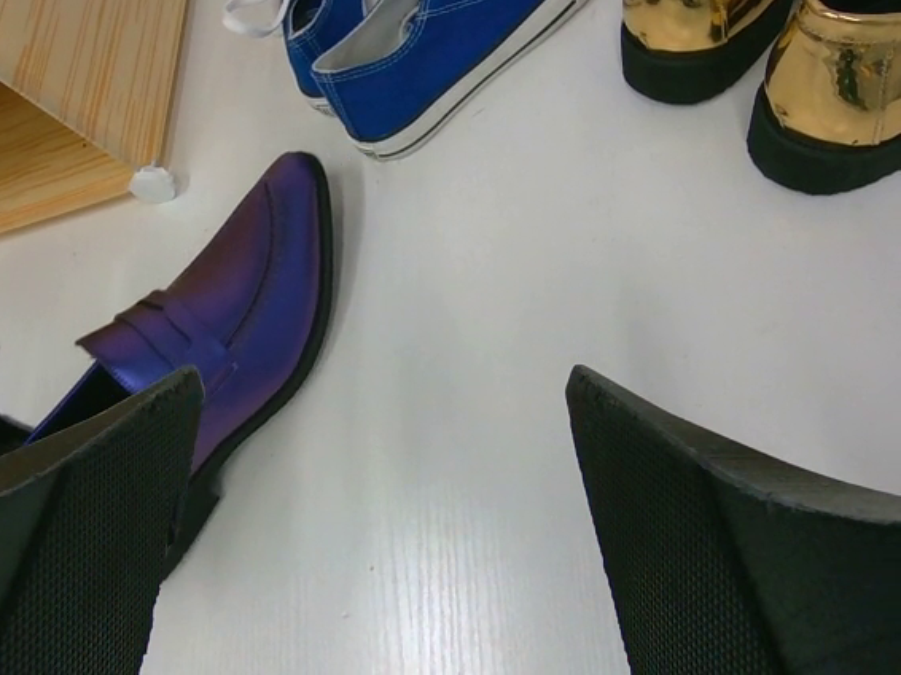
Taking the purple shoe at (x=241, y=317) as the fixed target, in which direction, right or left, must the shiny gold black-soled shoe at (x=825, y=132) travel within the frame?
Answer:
left
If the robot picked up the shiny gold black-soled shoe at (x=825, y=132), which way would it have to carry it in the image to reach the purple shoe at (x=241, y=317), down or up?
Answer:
down
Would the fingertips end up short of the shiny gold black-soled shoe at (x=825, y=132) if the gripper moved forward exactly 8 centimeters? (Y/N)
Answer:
Y.
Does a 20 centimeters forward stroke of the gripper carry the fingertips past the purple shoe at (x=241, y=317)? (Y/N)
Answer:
Y.
